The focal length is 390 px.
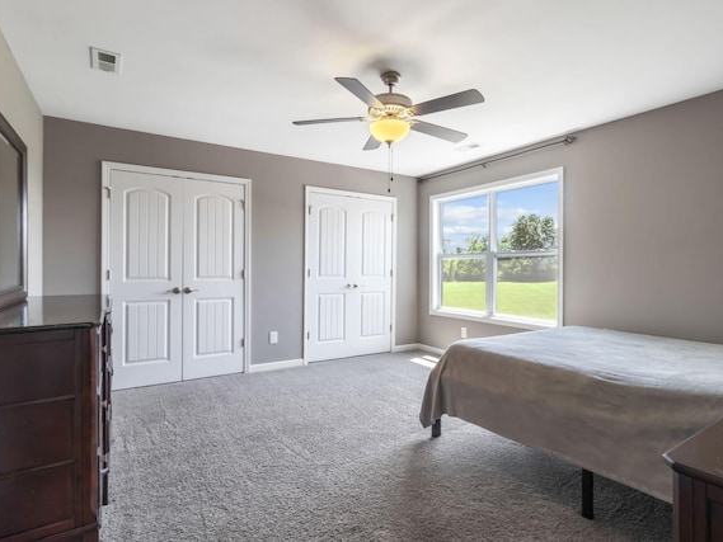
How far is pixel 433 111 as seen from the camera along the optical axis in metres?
2.34

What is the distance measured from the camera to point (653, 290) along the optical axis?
3107 millimetres

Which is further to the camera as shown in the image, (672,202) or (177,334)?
(177,334)

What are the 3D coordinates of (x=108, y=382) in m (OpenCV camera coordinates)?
(-1.38, 0.61, 2.12)

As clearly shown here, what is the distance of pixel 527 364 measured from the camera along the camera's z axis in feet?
7.08

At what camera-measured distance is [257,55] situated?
235 cm

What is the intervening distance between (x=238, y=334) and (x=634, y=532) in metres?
3.54

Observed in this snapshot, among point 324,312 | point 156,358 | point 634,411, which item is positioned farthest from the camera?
point 324,312

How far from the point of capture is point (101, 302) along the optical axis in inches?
86.9

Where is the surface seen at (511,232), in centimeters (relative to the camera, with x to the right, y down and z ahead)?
(165, -42, 430)

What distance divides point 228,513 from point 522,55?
2.95m

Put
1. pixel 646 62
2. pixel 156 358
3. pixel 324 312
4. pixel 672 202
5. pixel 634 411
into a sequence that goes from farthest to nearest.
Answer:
pixel 324 312
pixel 156 358
pixel 672 202
pixel 646 62
pixel 634 411

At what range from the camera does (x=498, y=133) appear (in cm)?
365

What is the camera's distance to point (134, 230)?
3.66 metres

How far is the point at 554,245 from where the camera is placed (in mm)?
3890

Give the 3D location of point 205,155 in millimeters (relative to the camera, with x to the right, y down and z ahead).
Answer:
(-1608, -1190, 4012)

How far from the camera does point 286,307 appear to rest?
4.46 meters

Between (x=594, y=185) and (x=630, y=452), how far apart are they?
2.52 meters

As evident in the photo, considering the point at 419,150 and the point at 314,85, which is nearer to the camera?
the point at 314,85

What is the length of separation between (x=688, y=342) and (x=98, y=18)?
13.4 ft

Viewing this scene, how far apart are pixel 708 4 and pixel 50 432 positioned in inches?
130

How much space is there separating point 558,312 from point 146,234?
402 cm

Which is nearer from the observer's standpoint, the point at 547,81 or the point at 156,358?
the point at 547,81
